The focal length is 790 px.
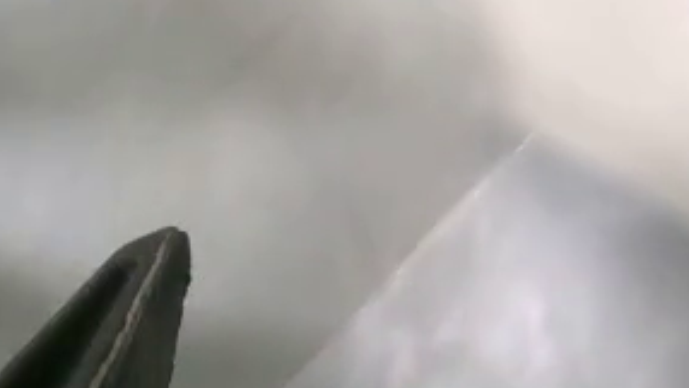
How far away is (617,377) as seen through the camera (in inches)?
32.77

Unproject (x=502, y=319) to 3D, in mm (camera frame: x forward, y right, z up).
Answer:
(929, 191, -151)

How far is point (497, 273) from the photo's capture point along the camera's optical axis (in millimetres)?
961

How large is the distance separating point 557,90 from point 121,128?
1.329ft

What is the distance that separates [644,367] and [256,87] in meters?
0.504

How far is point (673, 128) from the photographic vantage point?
65.0cm

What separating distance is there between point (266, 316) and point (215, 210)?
0.161 meters

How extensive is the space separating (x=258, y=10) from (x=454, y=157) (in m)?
0.329

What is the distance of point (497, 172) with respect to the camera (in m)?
1.003

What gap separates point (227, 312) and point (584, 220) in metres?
0.434

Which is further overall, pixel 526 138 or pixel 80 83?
pixel 526 138

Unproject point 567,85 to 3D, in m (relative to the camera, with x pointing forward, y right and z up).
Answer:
(0.749, 0.214, 0.103)

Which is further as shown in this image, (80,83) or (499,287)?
(499,287)

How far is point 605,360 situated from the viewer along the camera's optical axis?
2.782 ft

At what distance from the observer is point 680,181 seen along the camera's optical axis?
712mm

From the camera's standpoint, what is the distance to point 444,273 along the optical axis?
994 millimetres

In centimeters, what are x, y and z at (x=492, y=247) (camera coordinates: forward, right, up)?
(98.1, 18.8, -6.7)

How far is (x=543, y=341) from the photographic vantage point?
2.927ft

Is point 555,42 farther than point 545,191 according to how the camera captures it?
No

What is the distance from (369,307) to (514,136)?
0.929ft

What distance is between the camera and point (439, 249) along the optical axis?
1.011 m
